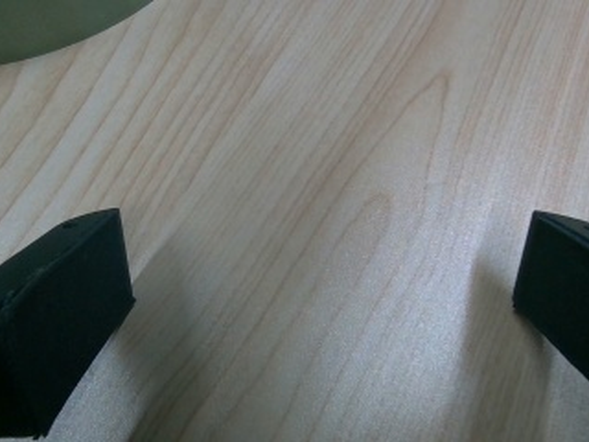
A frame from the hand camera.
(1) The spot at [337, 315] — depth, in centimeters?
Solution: 9.4 cm from the camera.
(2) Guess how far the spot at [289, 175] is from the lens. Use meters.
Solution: Roughly 0.109 m from the viewpoint.
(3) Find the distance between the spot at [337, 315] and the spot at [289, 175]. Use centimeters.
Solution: approx 3.9 cm
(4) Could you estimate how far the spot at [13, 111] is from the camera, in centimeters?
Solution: The camera is 11.7 cm from the spot at [13, 111].
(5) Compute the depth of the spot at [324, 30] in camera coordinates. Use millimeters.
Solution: I'd estimate 132 mm.
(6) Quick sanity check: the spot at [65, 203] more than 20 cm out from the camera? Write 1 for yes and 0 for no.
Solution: 0
